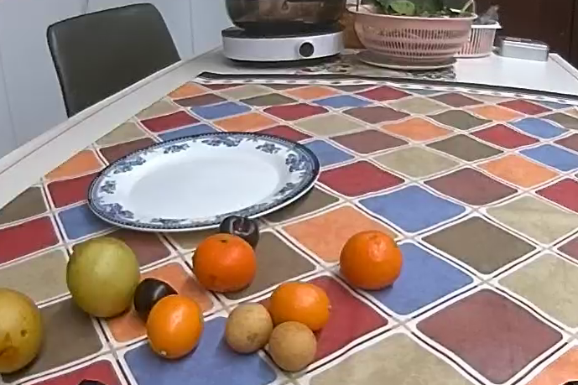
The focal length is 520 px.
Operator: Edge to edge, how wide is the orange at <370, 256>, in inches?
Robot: The width across the orange at <370, 256> works out to 1.5 in.
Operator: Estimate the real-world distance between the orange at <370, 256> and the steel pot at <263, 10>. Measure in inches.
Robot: The distance separating the orange at <370, 256> and the steel pot at <263, 10> is roughly 29.1 in.
